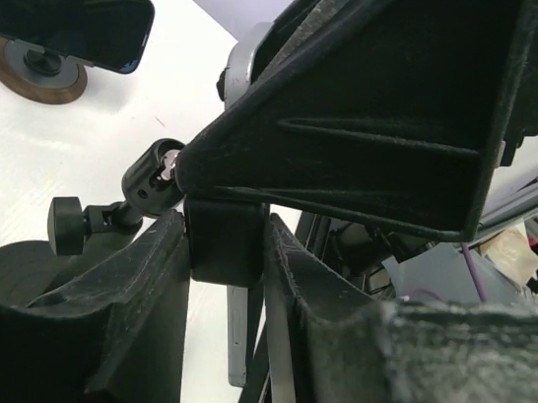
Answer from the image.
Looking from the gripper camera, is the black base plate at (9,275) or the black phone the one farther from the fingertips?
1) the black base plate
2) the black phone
2
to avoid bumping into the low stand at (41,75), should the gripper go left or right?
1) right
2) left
1
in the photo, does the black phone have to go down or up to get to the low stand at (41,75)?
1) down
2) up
1
